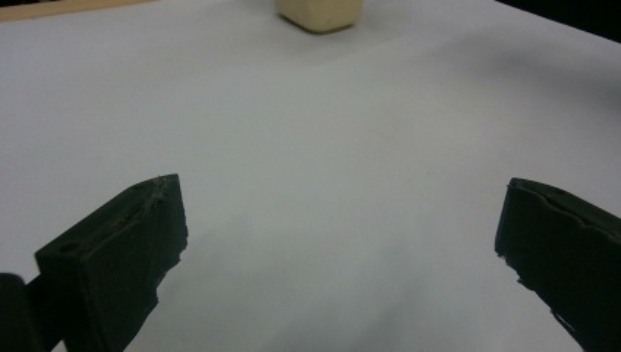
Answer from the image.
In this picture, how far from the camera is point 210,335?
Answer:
13.0 cm or so.
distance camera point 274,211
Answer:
Point 274,211 sits about 17.8 cm away.
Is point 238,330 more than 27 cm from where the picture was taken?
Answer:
No.
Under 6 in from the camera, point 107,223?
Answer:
Yes.
